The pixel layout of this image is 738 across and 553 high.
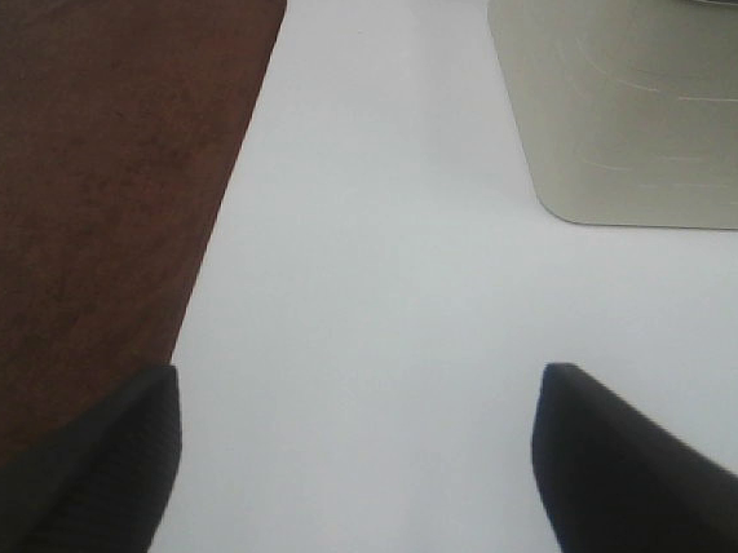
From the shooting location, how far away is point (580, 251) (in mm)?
456

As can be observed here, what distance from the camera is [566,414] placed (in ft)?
0.354

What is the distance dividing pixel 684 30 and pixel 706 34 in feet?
0.038

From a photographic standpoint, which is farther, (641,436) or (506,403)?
(506,403)

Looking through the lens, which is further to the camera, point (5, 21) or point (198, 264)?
point (5, 21)

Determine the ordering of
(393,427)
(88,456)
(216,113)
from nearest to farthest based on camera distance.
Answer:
(88,456) < (393,427) < (216,113)

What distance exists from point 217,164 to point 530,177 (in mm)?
240

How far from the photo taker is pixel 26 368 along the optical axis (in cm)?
37.2

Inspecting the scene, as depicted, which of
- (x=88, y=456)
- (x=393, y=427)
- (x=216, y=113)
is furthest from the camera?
(x=216, y=113)

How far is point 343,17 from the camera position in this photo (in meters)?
0.623

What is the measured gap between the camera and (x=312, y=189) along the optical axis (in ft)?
1.558

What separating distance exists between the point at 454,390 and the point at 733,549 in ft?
1.046

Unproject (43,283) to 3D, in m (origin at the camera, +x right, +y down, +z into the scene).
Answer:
(-0.205, 0.004, 0.407)

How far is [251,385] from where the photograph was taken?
37.6 cm

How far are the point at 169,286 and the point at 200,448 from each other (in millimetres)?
112

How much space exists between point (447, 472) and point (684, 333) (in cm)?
18.4

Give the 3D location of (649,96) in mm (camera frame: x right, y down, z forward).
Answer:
(162, -104, 374)

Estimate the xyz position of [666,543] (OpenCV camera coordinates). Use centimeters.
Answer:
(3.5, 3.1, 7.9)

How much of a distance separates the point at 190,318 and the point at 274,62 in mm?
275

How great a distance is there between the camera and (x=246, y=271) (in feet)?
1.391

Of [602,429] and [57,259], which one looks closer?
[602,429]

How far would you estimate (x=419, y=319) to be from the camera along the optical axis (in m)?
0.411

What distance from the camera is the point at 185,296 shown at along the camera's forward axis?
410 mm
